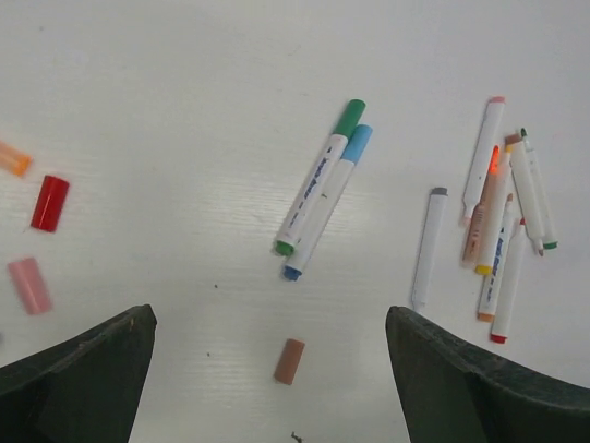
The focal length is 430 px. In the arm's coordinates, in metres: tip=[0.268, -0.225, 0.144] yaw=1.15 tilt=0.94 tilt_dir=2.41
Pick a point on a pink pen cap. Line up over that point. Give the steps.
Pink pen cap: at (25, 273)
Where the gripper would land: (197, 291)
Error right in the image ≈ -0.096 m
Error up in the image ≈ 0.013 m
Image right, in the arm's axes = (cos(yaw), sin(yaw)) = (cos(1.15), sin(1.15)) = (0.408, 0.913)
Image up, in the arm's axes = (-sin(yaw), cos(yaw)) = (-0.913, 0.408)
Move = error right × image right + error up × image up = -0.096 × (0.408, 0.913) + 0.013 × (-0.913, 0.408) = (-0.051, -0.082) m
Goal = tip + move = (0.268, -0.225) + (-0.051, -0.082) = (0.217, -0.307) m
Distance to move = √((-0.051)² + (-0.082)²) = 0.097 m
Already lined up (within 0.02 m)? 0.097 ≥ 0.02, so no
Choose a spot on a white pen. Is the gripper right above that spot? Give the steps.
White pen: at (495, 106)
Where the gripper would land: (197, 291)
Error right in the image ≈ 0.244 m
Error up in the image ≈ 0.147 m
Image right, in the arm's axes = (cos(yaw), sin(yaw)) = (cos(1.15), sin(1.15)) = (0.408, 0.913)
Image up, in the arm's axes = (-sin(yaw), cos(yaw)) = (-0.913, 0.408)
Move = error right × image right + error up × image up = 0.244 × (0.408, 0.913) + 0.147 × (-0.913, 0.408) = (-0.035, 0.283) m
Goal = tip + move = (0.268, -0.225) + (-0.035, 0.283) = (0.233, 0.058) m
Distance to move = √((-0.035)² + 0.283²) = 0.285 m
Lined up (within 0.02 m)? 0.285 ≥ 0.02, so no
